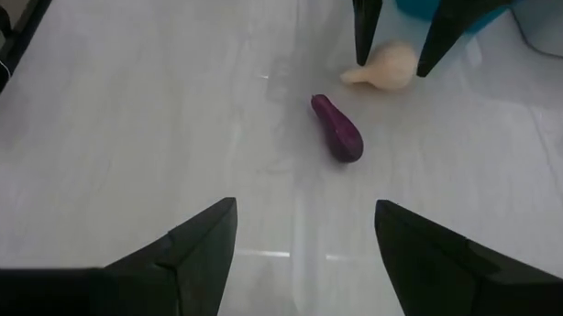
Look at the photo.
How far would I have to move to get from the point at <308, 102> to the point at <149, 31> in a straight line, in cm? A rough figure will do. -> Straight line: 15 cm.
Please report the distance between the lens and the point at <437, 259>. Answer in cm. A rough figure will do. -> The camera is 7 cm from the point at <437, 259>.
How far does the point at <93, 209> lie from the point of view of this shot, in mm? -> Close to 182 mm.
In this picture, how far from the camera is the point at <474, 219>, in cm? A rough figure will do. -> Close to 24 cm.
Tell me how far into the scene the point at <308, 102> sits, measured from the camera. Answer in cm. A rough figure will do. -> Depth: 25 cm.
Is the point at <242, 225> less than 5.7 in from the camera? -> nope
